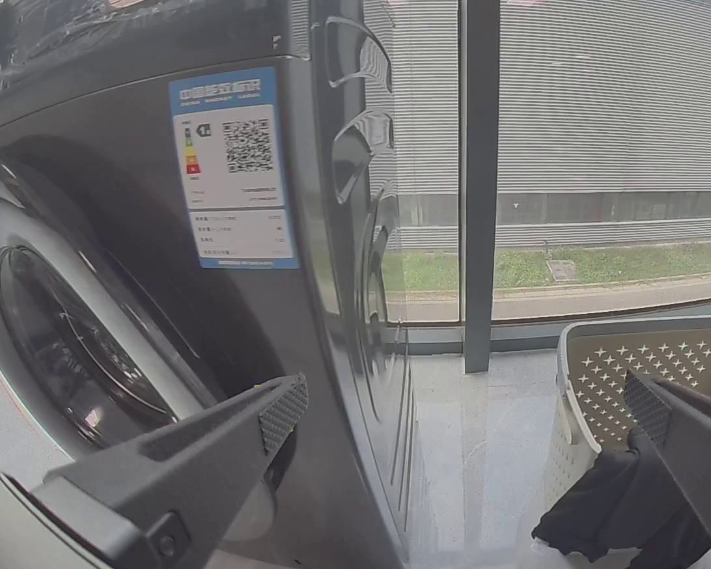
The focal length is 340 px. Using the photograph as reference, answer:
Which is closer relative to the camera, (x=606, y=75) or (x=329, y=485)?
(x=329, y=485)

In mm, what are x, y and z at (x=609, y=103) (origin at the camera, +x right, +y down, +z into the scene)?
(592, -423, 574)

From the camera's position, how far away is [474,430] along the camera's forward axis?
726mm

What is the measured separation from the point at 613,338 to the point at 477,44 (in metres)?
0.580

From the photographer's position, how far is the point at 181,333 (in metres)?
0.221

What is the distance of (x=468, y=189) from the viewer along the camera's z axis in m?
0.631

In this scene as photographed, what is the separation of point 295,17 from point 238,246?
127 millimetres

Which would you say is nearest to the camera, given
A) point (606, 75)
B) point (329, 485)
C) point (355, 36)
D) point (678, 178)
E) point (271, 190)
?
point (271, 190)

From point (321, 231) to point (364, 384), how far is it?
0.516 feet

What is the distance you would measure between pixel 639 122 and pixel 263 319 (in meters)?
0.920

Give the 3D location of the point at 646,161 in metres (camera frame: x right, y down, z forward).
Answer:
(0.736, -0.294, 0.614)

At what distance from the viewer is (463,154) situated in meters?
0.613

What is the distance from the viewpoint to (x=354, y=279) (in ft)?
0.906

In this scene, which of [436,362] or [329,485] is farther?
[436,362]

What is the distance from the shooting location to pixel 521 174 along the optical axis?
72.5 cm

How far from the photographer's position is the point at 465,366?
87.7cm

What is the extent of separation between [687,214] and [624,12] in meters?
0.613

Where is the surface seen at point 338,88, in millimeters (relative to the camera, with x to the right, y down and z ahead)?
(-18, -130, 210)

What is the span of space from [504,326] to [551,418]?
0.320m

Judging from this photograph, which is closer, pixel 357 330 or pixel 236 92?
pixel 236 92

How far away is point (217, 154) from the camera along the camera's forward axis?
6.84 inches

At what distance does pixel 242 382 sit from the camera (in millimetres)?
261

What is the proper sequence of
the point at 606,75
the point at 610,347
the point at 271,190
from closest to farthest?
the point at 271,190
the point at 610,347
the point at 606,75
